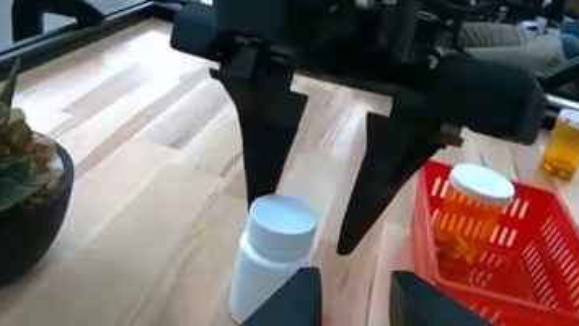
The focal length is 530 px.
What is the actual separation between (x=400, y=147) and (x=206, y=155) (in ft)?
0.812

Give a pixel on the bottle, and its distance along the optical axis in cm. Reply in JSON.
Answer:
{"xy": [273, 253], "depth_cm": 26.9}

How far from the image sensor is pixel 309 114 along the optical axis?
1.882ft

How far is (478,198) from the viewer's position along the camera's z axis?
0.342 meters

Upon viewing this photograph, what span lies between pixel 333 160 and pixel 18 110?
0.289 meters

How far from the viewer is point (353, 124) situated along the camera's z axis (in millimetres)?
575

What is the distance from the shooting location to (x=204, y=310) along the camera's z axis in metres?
0.297

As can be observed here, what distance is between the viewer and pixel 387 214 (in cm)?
42.7

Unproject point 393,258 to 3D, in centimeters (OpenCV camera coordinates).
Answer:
(7.6, 6.9, 37.6)

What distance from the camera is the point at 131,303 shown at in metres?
0.291

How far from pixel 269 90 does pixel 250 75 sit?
0.019m

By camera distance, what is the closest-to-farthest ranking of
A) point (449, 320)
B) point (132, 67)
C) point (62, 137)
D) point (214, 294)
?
point (449, 320) → point (214, 294) → point (62, 137) → point (132, 67)

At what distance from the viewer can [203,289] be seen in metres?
0.311

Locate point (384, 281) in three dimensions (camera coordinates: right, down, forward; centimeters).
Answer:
(6.4, 8.0, 35.1)

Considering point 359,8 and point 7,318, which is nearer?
point 359,8

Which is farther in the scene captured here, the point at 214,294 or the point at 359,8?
the point at 214,294

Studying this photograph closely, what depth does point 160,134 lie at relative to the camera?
469mm

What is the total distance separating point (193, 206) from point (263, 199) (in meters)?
0.120
